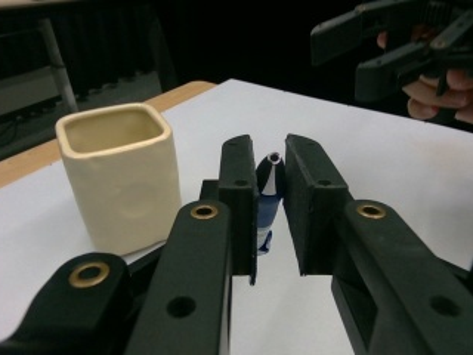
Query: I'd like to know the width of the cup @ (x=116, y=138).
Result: 78 mm
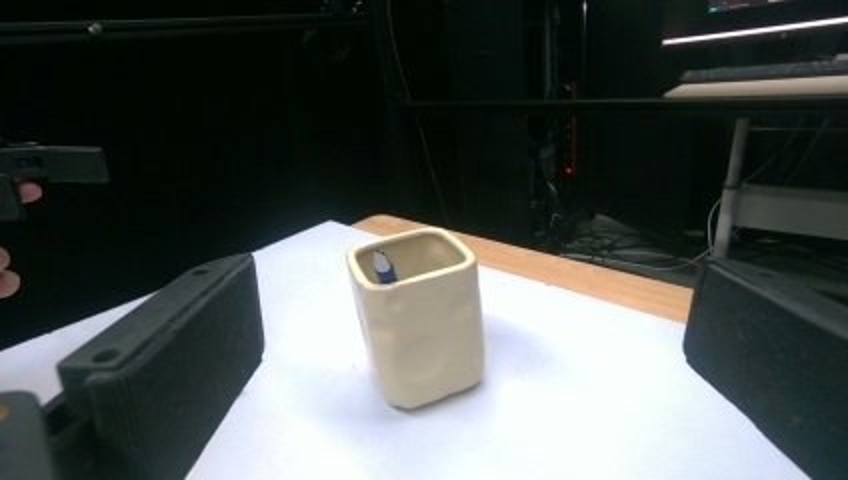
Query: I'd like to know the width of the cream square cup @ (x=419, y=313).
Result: 80 mm
